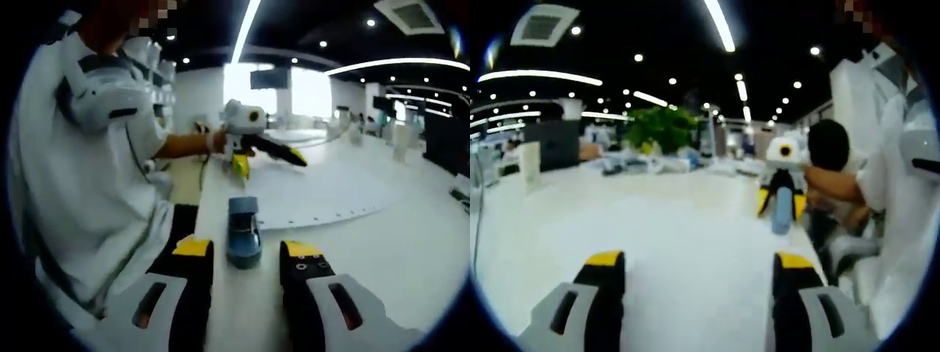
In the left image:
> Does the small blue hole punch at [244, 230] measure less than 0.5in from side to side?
No
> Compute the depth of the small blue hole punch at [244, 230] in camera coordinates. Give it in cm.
The small blue hole punch at [244, 230] sits about 11.5cm away.
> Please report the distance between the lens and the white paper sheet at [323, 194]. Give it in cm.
It's about 20.8cm away.
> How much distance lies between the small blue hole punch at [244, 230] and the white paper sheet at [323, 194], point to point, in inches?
Roughly 5.9in.
